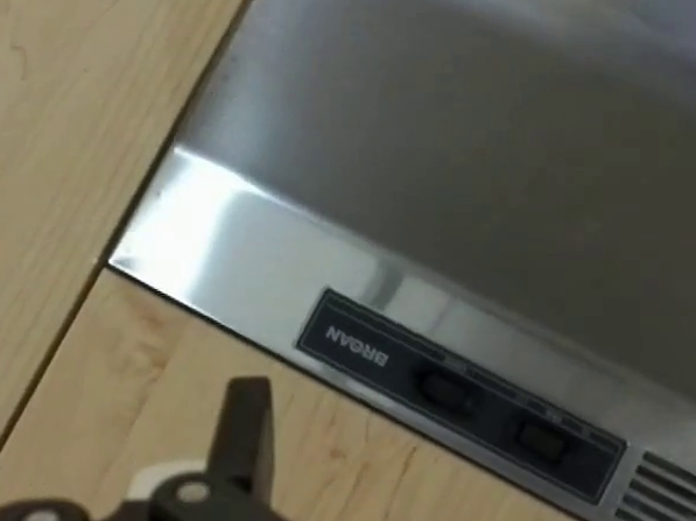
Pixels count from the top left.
**Question:** Would the black control strip make it through a 0.05 meters-wide passage?
**Answer:** Yes.

**Question:** I'm curious how long the black control strip is. (in metres) Tell me briefly.
**Answer:** Roughly 0.142 meters.

**Question:** Where along the depth axis is the black control strip, counting from the camera (metres)? Tell me briefly.
**Answer:** 0.373 meters or so.

